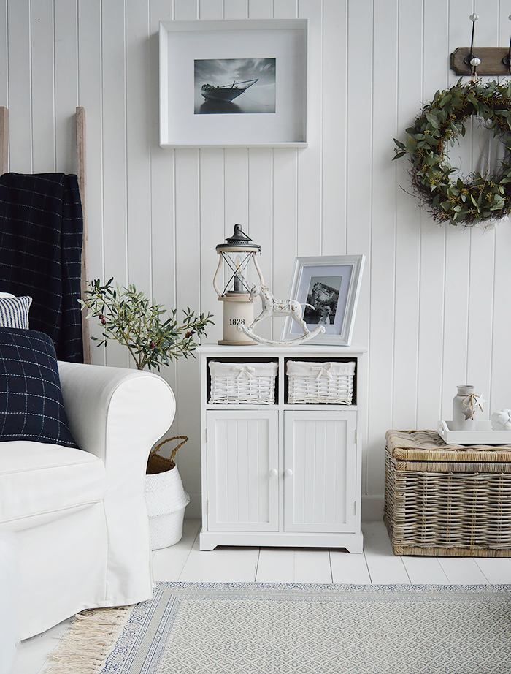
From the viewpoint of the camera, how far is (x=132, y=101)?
2.48m

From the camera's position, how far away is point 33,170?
8.30ft

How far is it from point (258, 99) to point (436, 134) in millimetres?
739

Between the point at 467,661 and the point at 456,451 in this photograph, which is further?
the point at 456,451

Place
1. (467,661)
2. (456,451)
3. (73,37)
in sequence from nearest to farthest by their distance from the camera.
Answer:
(467,661) < (456,451) < (73,37)

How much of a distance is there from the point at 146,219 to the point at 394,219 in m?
1.05

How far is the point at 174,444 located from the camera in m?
2.55

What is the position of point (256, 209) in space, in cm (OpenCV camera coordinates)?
(0, -54, 248)

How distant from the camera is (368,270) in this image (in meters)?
2.47

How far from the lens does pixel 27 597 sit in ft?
4.82

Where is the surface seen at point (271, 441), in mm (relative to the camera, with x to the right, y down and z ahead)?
(57, 381, 2133)

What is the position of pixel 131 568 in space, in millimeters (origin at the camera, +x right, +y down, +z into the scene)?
(-361, 669, 1688)

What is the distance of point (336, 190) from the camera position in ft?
8.05

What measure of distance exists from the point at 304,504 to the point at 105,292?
1149mm

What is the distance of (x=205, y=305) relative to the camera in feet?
8.23

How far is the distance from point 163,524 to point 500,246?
1.76 meters

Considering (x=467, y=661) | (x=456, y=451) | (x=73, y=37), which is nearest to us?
(x=467, y=661)

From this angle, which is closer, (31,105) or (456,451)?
(456,451)

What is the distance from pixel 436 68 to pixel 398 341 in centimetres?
113

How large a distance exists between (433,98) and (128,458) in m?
1.87

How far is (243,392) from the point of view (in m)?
2.13

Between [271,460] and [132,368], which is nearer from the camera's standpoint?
[271,460]

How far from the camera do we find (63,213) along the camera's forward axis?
2.44 m
